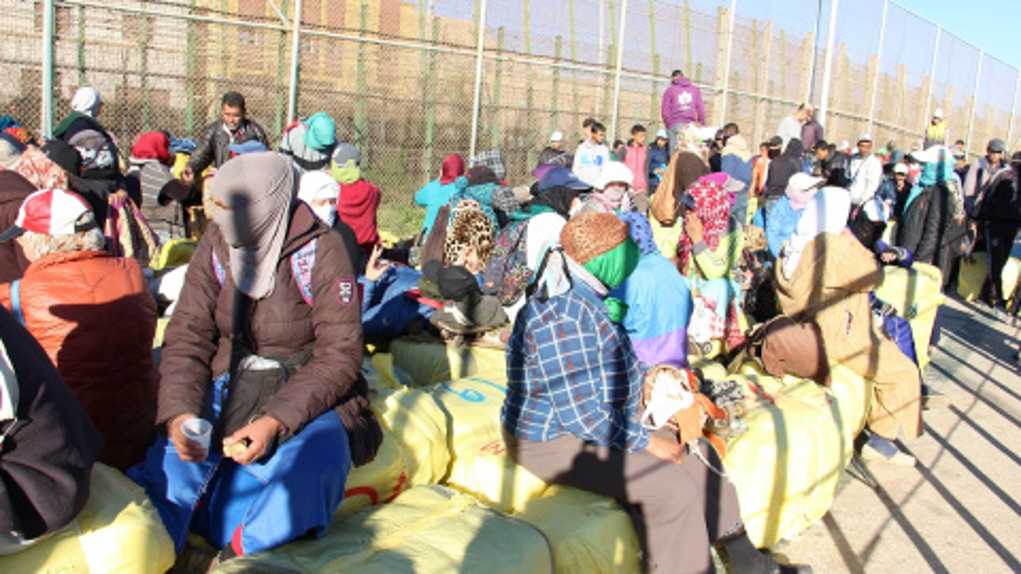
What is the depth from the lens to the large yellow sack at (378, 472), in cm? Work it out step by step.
Edge pixels: (400, 445), (338, 518)
Physical size parallel to the image plane ≈ 39.5 cm
Size in the image = √((400 − 338)² + (518 − 445)²) = 96 px
Focal length ≈ 830 px
Depth = focal length × physical size ÷ size in the image = 830 × 39.5 ÷ 96 = 341.5 cm
